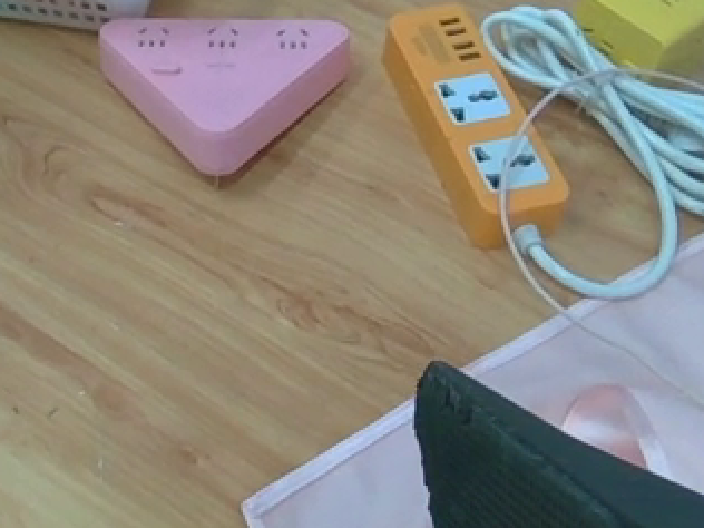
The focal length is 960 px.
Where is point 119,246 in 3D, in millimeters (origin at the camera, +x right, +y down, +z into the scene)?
(-129, -10, 515)

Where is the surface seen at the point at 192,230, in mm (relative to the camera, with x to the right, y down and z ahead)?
(-90, -19, 527)

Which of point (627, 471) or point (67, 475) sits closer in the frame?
point (627, 471)

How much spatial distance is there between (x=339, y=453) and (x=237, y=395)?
5.7 cm

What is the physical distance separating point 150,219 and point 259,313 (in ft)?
0.281

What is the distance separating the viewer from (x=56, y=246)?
0.510 metres

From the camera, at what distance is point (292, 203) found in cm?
54.6

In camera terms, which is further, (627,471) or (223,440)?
(223,440)

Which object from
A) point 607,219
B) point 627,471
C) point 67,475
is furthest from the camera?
point 607,219

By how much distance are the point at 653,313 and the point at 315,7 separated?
28.6cm

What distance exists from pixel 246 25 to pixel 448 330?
0.727 feet

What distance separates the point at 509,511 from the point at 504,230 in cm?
41.0

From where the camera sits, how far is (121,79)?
1.844 feet

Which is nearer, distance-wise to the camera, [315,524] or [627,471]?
[627,471]

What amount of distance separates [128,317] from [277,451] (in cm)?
10.6

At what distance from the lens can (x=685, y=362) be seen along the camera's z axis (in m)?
0.507

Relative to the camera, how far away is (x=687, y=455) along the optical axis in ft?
1.391

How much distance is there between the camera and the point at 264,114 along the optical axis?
1.732 feet

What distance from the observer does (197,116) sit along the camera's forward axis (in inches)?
20.18

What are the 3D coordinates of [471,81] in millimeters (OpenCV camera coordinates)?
(64, -104, 568)

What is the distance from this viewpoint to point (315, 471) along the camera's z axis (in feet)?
1.485

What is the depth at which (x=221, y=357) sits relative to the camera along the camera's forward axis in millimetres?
484

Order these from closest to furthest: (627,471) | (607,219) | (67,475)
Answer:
(627,471) → (67,475) → (607,219)
